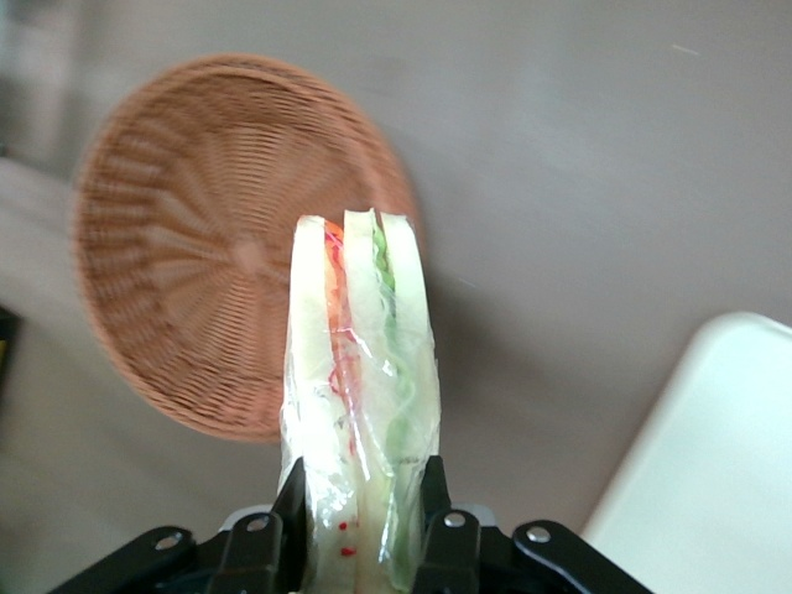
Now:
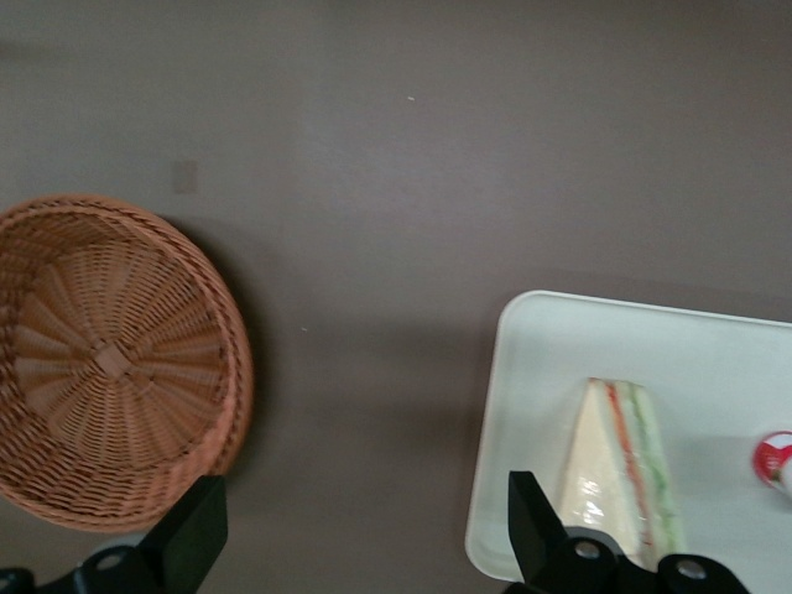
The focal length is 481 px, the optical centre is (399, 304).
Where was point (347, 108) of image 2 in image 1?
[604, 45]
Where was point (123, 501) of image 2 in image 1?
[224, 406]
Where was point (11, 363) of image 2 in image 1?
[146, 228]
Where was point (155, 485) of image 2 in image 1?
[258, 399]
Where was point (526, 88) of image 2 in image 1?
out of view
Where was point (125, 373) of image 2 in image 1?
[259, 272]
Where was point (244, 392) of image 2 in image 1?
hidden
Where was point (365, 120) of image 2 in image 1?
[621, 66]
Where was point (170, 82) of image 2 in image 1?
out of view
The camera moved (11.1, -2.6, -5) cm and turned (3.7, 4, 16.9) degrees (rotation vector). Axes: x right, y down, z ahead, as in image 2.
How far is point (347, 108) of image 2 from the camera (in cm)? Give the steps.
Match in image 1: (604, 45)
Lens distortion: small
Corrected for the turn = (604, 45) rotated by (-3.7, -4, -16.9) degrees = (485, 48)
Shift in x = 485 - 347 = 138 px
Pixels from centre = 485 - 399 = 86 px
Depth = (focal length · move right - pixels from centre · move ahead) / shift = (481 · 11.1 - 86 · (-5)) / 138 = (5339.1 - (-430)) / 138 = 5769.1 / 138 = 41.8 cm
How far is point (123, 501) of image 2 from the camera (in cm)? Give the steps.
Match in image 1: (224, 406)
Lens distortion: small
Corrected for the turn = (224, 406) rotated by (-3.7, -4, -16.9) degrees = (226, 496)
Shift in x = 226 - 123 = 103 px
Pixels from centre = 226 - 399 = -173 px
Depth = (focal length · move right - pixels from centre · move ahead) / shift = (481 · 11.1 - (-173) · (-5)) / 103 = (5339.1 - 865) / 103 = 4474.1 / 103 = 43.4 cm
